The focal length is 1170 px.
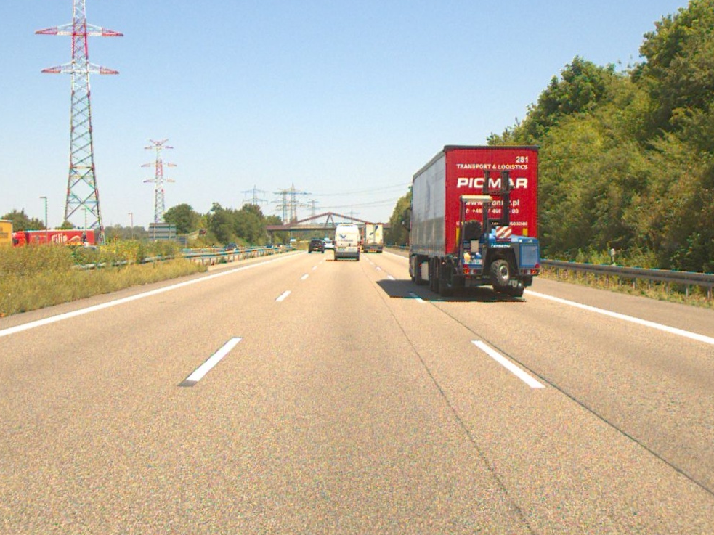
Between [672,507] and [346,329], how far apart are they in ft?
45.4

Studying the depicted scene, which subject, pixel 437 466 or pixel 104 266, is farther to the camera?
pixel 104 266

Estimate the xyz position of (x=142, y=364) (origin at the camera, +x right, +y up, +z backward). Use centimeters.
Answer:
(-266, -114, -1456)

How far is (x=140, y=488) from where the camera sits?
23.7 feet

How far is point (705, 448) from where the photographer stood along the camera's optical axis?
29.1 feet

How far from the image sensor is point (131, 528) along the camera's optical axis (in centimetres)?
626

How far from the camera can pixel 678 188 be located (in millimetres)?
44902

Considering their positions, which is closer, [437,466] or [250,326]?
[437,466]

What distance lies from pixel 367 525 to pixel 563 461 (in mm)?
2248

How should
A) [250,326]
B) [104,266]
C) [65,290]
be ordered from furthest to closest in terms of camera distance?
1. [104,266]
2. [65,290]
3. [250,326]

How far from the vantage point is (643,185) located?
170 ft

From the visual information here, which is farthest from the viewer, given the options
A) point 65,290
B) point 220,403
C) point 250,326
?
point 65,290

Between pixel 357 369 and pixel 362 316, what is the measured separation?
9.82 m

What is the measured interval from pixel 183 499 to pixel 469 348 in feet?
34.3

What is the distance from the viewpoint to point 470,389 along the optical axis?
12331 millimetres

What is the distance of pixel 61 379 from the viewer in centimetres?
1292

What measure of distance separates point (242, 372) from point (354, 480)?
20.4 feet

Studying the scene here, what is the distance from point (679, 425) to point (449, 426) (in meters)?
2.01

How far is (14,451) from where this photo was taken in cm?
849

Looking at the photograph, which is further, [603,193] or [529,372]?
[603,193]

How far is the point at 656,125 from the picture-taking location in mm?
59174

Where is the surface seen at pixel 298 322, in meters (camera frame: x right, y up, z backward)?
(-1.09, -0.99, -22.09)

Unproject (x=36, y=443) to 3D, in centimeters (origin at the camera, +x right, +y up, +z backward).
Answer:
(-240, -126, -884)
